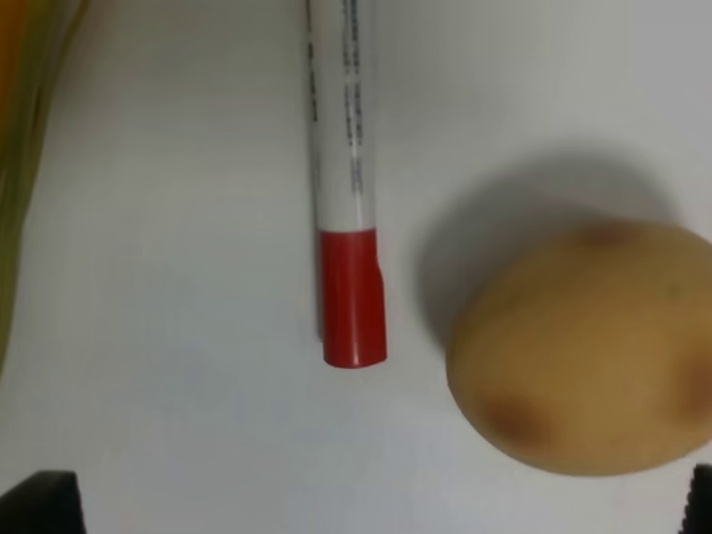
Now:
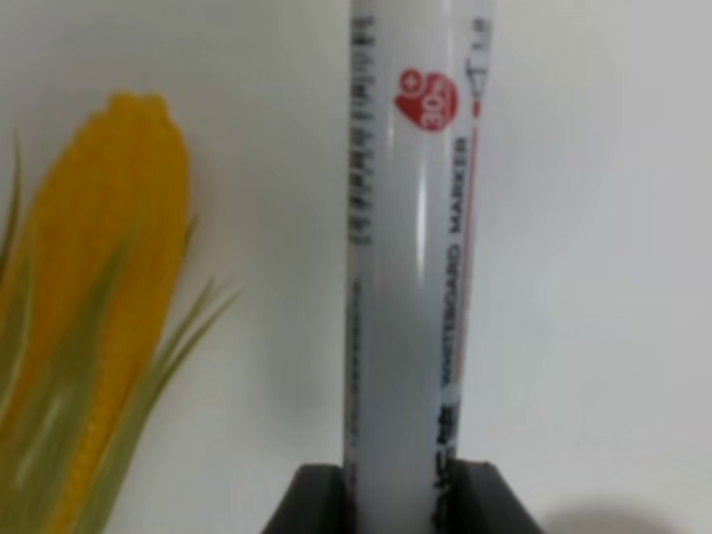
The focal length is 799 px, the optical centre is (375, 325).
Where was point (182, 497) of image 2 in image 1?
[119, 178]
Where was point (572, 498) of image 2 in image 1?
[541, 156]
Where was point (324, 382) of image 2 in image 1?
[258, 37]
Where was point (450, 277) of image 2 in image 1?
moved
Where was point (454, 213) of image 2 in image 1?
moved
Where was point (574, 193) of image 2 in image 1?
out of view
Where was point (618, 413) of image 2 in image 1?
[591, 54]
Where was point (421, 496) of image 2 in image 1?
moved
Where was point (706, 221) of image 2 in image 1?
out of view
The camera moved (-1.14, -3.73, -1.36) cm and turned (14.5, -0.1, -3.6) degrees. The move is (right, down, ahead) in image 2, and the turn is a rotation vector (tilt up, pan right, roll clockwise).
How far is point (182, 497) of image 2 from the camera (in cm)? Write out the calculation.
Match in image 1: (119, 178)
Lens distortion: small
Without the rotation = (119, 178) rotated by (-14.5, 0.1, 3.6) degrees = (128, 366)
Parallax in y = 366 - 497 = -131 px
Pixels from centre = 366 - 325 = 41 px
Depth = (focal length × move down - pixels from centre × move ahead) / parallax = (799 × (-3.73) - 41 × (-1.36)) / (-131) = (-2980.27 - (-55.76)) / (-131) = -2924.51 / (-131) = 22.3 cm
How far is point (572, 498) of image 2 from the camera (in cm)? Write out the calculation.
Match in image 1: (541, 156)
Lens distortion: small
Without the rotation = (541, 156) rotated by (-14.5, 0.1, 3.6) degrees = (543, 371)
Parallax in y = 371 - 498 = -127 px
Pixels from centre = 371 - 325 = 46 px
Depth = (focal length × move down - pixels from centre × move ahead) / parallax = (799 × (-3.73) - 46 × (-1.36)) / (-127) = (-2980.27 - (-62.56)) / (-127) = -2917.71 / (-127) = 23.0 cm
